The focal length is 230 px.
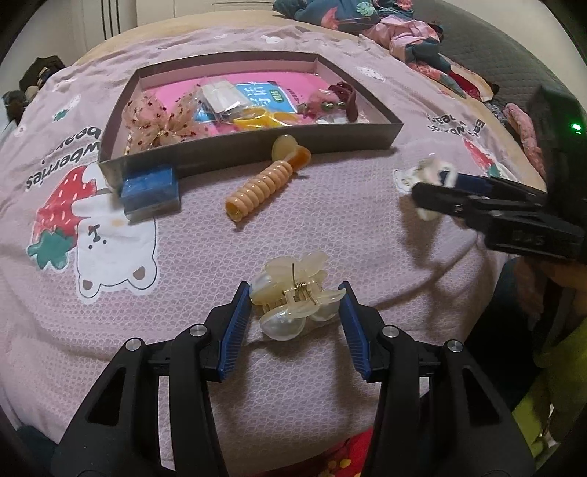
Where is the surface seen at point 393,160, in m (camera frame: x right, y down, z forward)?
(0.111, -0.082, 0.225)

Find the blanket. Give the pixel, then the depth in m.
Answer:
(183,278), 0.127 m

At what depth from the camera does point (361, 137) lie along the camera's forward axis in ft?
0.679

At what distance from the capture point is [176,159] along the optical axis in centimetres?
14.6

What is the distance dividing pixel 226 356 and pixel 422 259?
0.533 ft

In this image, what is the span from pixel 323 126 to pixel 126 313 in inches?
8.05

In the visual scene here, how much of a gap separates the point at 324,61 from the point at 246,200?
1.041 ft

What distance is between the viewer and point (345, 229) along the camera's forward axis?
0.546 ft

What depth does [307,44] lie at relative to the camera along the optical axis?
0.406 meters

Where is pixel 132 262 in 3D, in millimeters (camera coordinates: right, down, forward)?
(-108, 19, 123)

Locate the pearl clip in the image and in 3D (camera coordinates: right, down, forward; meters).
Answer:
(295, 302), at (0.001, 0.031, 0.100)

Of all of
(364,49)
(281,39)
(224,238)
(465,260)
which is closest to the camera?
(224,238)

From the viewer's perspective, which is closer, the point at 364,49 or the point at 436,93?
the point at 436,93

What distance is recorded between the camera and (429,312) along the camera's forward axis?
0.147 m

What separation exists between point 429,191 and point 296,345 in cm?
13.1

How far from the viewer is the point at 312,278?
0.108 m

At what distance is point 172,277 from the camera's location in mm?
125

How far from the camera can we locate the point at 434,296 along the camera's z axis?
0.500 ft

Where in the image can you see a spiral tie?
[262, 183]

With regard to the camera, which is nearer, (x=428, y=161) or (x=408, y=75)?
(x=428, y=161)
